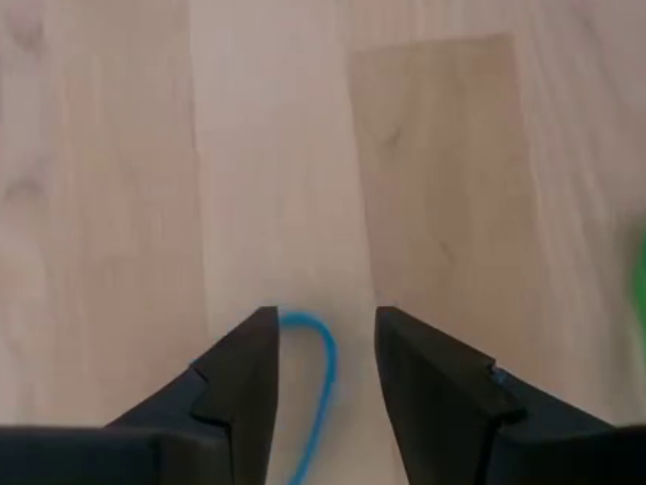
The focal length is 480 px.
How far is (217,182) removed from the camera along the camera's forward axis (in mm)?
134

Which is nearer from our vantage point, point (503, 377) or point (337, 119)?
point (503, 377)

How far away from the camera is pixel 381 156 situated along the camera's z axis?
13.5 cm

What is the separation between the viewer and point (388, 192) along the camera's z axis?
13.4 cm

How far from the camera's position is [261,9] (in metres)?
0.142

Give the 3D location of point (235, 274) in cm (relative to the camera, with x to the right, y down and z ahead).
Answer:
(-2.5, 0.9, 13.0)

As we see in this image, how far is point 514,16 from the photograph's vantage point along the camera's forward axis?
0.141 meters

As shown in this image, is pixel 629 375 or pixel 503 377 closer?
pixel 503 377

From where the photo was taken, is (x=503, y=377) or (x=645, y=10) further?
(x=645, y=10)

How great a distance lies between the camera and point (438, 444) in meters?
0.080

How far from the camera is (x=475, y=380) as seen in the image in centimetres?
7.2

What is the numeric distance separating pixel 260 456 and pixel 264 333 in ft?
0.071

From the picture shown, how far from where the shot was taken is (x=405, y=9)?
0.141 meters

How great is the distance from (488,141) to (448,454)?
0.090 metres

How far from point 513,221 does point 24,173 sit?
141mm

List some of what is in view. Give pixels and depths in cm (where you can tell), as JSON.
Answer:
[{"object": "blue rubber band", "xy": [318, 368]}, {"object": "desk", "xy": [109, 158], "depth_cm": 13.5}]

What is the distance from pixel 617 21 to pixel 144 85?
13.7 centimetres

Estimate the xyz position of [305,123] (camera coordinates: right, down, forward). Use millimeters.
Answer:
(-5, -34, 136)
